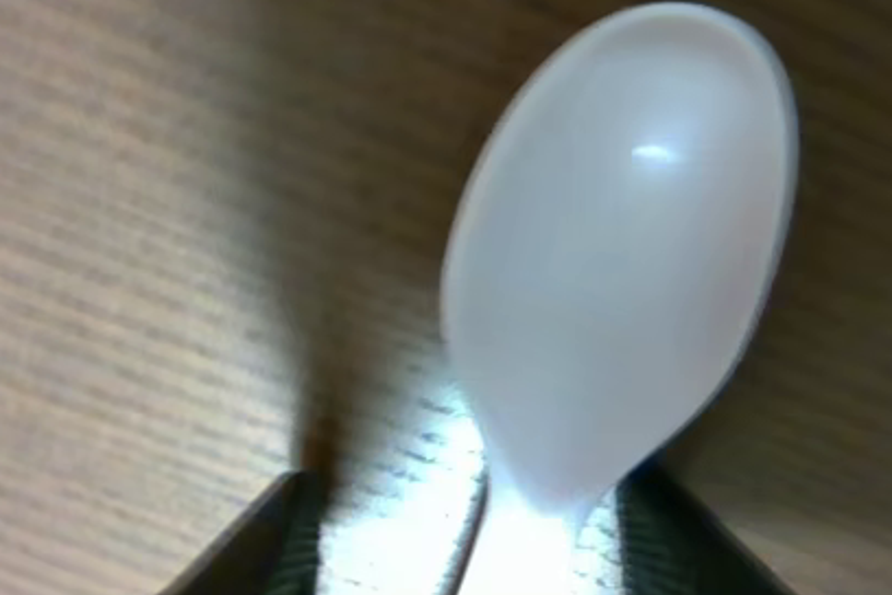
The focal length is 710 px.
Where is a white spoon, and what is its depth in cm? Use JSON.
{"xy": [619, 226], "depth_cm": 7.5}
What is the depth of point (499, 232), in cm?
7.7
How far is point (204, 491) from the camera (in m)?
0.103
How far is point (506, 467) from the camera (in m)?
0.090
